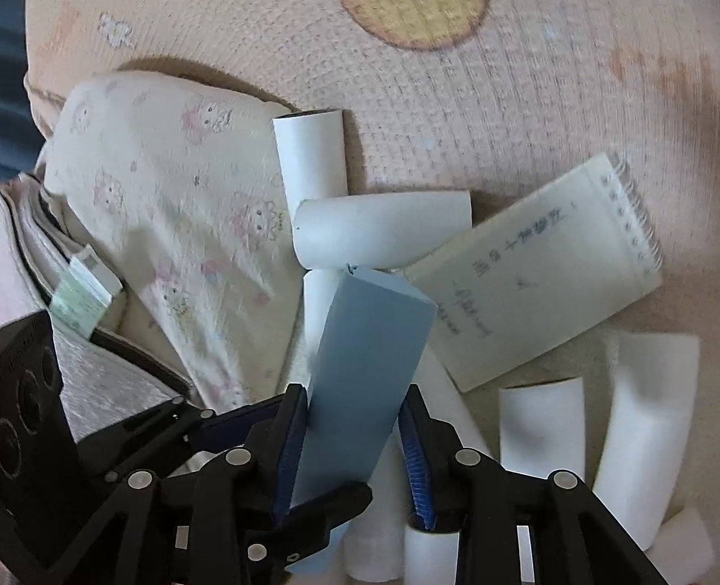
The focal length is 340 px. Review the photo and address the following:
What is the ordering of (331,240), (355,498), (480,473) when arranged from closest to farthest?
(480,473) → (355,498) → (331,240)

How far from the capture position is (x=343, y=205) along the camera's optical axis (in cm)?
17.5

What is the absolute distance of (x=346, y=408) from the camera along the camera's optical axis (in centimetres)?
10.8

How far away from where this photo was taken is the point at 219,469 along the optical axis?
0.069 m

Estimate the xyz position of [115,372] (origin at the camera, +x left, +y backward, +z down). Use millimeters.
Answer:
(207, -223, 67)

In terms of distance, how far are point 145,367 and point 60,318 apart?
3.55 inches

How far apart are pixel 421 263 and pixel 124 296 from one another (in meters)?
0.235

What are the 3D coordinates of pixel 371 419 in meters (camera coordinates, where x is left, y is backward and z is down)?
(-0.004, -0.109, 0.043)

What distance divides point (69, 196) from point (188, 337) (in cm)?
19.0

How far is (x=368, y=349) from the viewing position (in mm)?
106

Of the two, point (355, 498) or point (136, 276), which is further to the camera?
point (136, 276)

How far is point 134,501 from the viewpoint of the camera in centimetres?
5.3

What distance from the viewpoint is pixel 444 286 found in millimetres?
160

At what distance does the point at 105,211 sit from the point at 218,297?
0.131 m

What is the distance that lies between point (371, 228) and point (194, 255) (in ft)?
0.434

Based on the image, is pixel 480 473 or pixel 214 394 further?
pixel 214 394

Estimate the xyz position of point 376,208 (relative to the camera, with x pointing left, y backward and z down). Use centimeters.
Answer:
(-0.8, -17.0, -4.3)

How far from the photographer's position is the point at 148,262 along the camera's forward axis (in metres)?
0.219

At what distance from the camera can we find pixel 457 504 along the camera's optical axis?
65mm

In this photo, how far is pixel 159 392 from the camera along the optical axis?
0.240 meters

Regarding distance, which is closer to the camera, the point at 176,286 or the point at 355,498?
the point at 355,498

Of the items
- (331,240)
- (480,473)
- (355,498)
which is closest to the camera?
(480,473)
